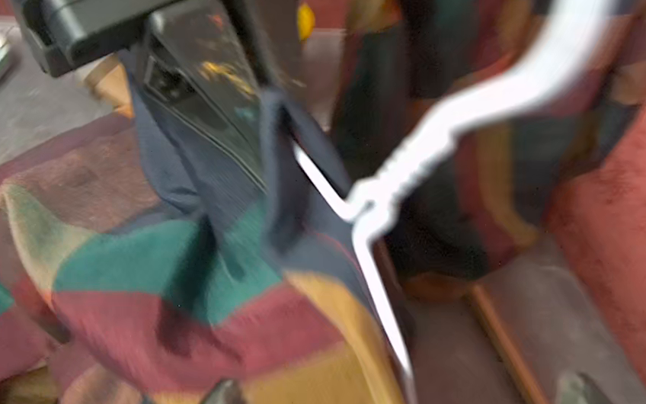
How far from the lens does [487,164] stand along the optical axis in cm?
51.3

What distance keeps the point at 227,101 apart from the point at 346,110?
200 millimetres

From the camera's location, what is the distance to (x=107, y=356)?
0.224 m

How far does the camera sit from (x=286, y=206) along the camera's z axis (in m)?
0.175

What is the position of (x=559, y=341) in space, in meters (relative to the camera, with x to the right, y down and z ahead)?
(0.270, 0.146, 0.578)

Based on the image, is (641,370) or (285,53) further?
(641,370)

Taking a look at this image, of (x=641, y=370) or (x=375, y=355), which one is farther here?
(x=641, y=370)

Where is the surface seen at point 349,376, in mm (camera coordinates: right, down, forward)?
(11, 56, 191)

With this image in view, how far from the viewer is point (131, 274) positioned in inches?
9.12

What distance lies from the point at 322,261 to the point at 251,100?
53mm

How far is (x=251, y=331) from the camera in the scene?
0.687ft

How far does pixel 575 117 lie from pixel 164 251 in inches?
16.05

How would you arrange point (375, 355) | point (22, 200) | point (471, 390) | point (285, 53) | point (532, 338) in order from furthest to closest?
point (532, 338)
point (471, 390)
point (22, 200)
point (285, 53)
point (375, 355)

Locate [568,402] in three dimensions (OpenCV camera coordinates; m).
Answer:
(0.045, 0.034, 0.093)

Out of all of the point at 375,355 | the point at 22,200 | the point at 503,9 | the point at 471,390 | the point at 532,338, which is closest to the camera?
the point at 375,355

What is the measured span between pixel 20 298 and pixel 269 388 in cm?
17.7

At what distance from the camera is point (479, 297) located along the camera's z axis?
22.54 inches

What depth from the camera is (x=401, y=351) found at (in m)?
0.151

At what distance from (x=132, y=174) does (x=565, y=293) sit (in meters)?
0.536

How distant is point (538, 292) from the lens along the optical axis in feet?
2.001

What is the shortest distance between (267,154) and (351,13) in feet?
0.628

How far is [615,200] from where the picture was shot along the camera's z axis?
57.7 centimetres
